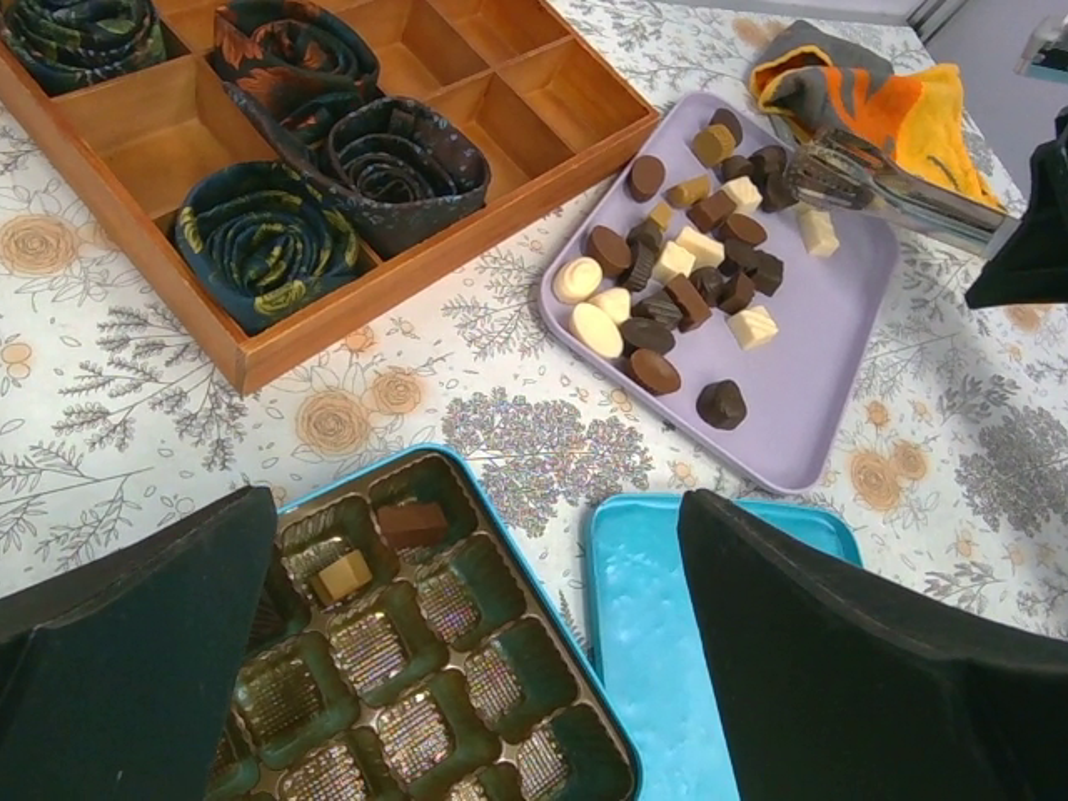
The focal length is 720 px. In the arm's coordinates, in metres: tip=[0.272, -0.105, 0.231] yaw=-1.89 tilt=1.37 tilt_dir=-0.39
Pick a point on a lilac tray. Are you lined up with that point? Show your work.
Lilac tray: at (795, 374)
Going straight down, the gripper lands at: (347, 652)
Error right in the picture ≈ 0.296 m
Error up in the picture ≈ 0.202 m
Picture right, in the arm's axes = (cos(yaw), sin(yaw)) = (cos(-1.89), sin(-1.89)) = (-0.314, -0.949)
Picture up, in the arm's axes = (-sin(yaw), cos(yaw)) = (0.949, -0.314)
Move = error right × picture right + error up × picture up = 0.296 × (-0.314, -0.949) + 0.202 × (0.949, -0.314) = (0.099, -0.344) m
Target = tip + move = (0.272, -0.105) + (0.099, -0.344) = (0.371, -0.449) m
Length of the move = √(0.099² + (-0.344)²) = 0.358 m
Lined up (within 0.02 m)? 0.358 ≥ 0.02, so no
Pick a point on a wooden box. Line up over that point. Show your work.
Wooden box: at (481, 79)
Going straight down, the gripper lands at: (347, 652)
Error right in the picture ≈ 0.050 m
Error up in the picture ≈ 0.353 m
Picture right, in the arm's axes = (cos(yaw), sin(yaw)) = (cos(-1.89), sin(-1.89)) = (-0.314, -0.949)
Picture up, in the arm's axes = (-sin(yaw), cos(yaw)) = (0.949, -0.314)
Move = error right × picture right + error up × picture up = 0.050 × (-0.314, -0.949) + 0.353 × (0.949, -0.314) = (0.319, -0.158) m
Target = tip + move = (0.272, -0.105) + (0.319, -0.158) = (0.591, -0.263) m
Length of the move = √(0.319² + (-0.158)²) = 0.356 m
Lined up before moving (within 0.02 m)? 0.356 ≥ 0.02, so no
